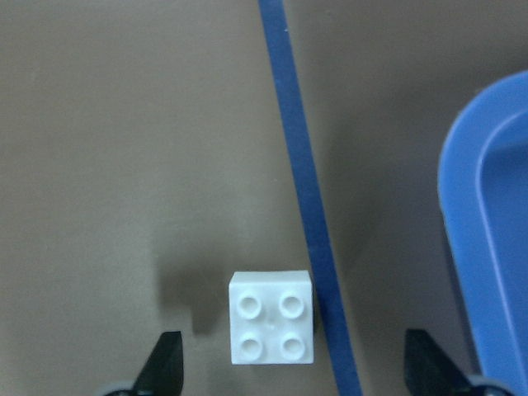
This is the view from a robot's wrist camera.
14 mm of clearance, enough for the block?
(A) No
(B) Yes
A
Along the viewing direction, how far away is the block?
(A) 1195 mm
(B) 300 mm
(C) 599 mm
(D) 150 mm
D
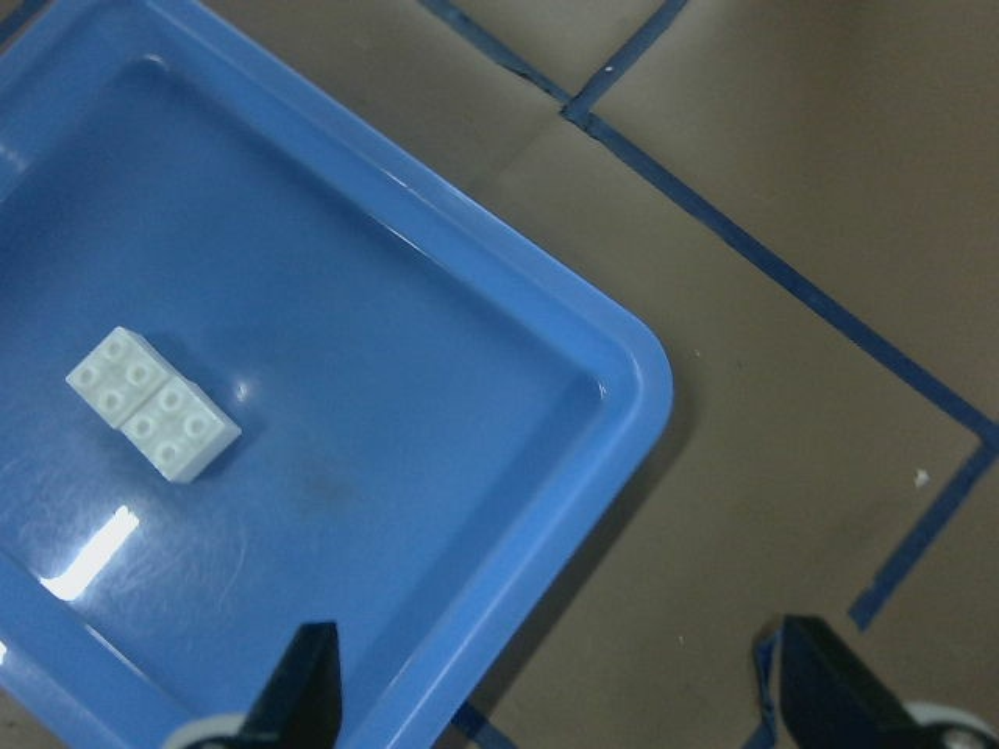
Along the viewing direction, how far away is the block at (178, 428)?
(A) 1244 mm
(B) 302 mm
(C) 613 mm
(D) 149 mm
B
